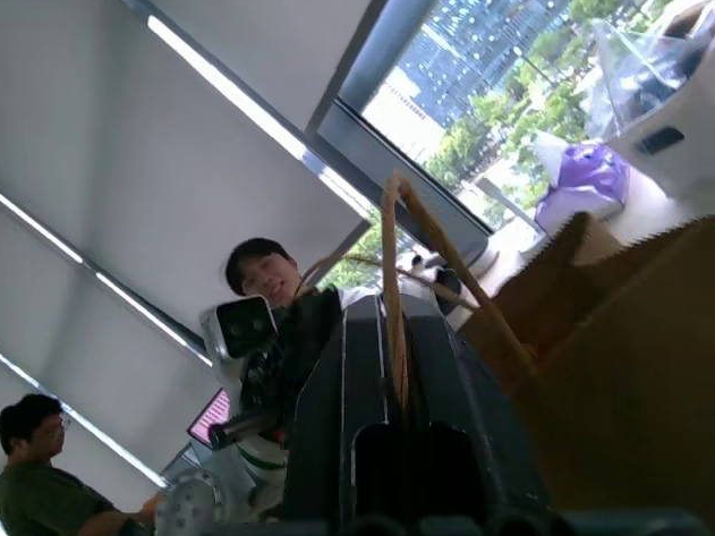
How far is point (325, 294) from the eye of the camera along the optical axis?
9.65 inches

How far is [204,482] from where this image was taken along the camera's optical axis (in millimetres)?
310

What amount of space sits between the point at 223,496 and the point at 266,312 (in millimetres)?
132

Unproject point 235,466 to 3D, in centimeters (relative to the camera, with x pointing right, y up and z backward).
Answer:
(-8.7, -14.1, -31.3)

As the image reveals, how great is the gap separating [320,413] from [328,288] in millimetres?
181

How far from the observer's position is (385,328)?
0.079 m

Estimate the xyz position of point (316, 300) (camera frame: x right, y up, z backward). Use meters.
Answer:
(-0.023, -0.018, -0.248)

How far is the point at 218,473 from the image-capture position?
0.314 meters

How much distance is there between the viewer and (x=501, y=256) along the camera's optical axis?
810mm

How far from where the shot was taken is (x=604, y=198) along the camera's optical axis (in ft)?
1.941

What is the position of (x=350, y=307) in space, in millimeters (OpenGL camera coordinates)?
(-1, -8, -85)

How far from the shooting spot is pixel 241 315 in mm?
309

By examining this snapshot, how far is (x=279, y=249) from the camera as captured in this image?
1.131 meters

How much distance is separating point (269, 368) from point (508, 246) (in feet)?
2.099

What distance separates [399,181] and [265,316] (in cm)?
21.2

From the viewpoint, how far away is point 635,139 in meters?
0.435
